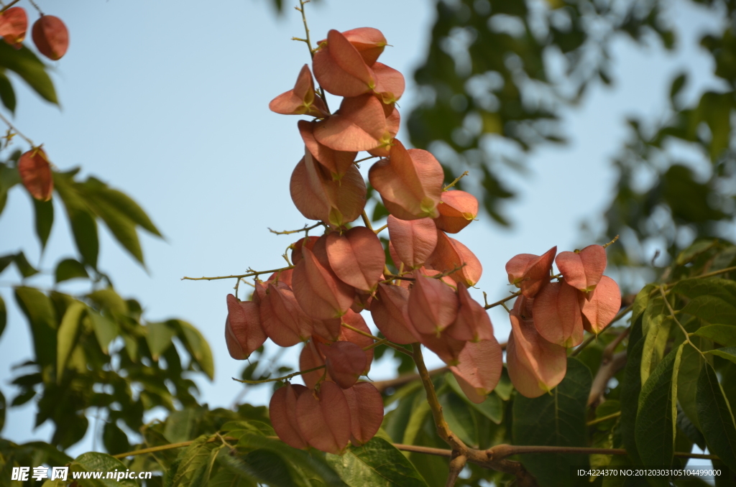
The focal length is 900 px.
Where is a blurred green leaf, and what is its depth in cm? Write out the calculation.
Location: (658, 412)
Endpoints: (650, 465), (670, 352)
Size in pixels = sqrt((670 - 650)**2 + (465 - 352)**2) = 115 px
Real size ~ 6.4 cm
Distance = focal length * real size / size in pixels = 900 * 6.4 / 115 = 50.1 cm
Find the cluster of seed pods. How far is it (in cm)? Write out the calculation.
Location: (361, 261)
Endpoints: (358, 31), (378, 428)
Size in pixels = sqrt((378 - 358)**2 + (428 - 31)**2) = 398 px
Real size ~ 19.8 cm
Distance = focal length * real size / size in pixels = 900 * 19.8 / 398 = 44.8 cm
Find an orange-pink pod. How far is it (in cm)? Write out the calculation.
Location: (408, 182)
Endpoints: (390, 151), (433, 217)
Size in pixels = sqrt((433 - 390)**2 + (217 - 151)**2) = 79 px
Real size ~ 3.9 cm
Distance = focal length * real size / size in pixels = 900 * 3.9 / 79 = 44.4 cm
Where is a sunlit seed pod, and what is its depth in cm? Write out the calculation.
Location: (532, 360)
Endpoints: (512, 310), (548, 391)
Size in pixels = sqrt((548 - 512)**2 + (391 - 310)**2) = 89 px
Real size ~ 4.5 cm
Distance = focal length * real size / size in pixels = 900 * 4.5 / 89 = 45.5 cm
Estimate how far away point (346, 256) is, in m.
0.44
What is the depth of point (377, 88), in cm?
45.0
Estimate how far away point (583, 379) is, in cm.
59.1
